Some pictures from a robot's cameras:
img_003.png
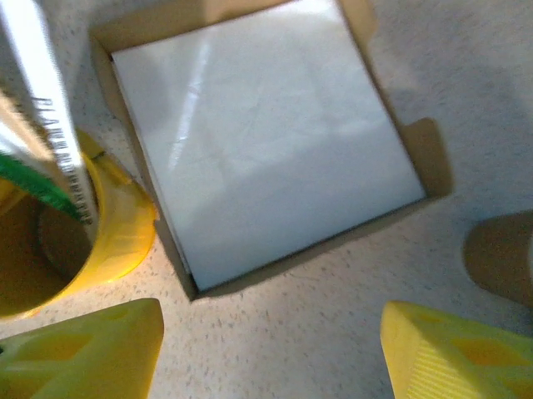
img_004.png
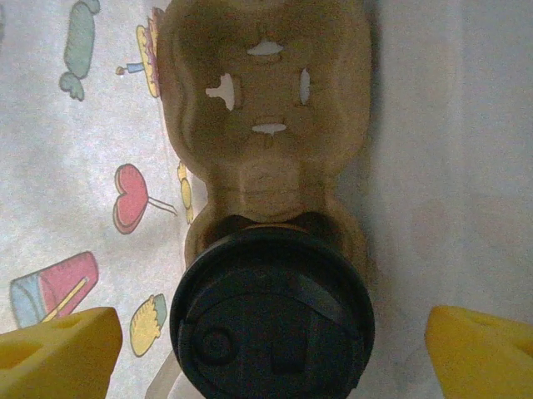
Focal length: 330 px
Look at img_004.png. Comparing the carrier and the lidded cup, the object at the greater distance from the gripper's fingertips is the carrier.
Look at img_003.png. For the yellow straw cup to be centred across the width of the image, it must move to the right.
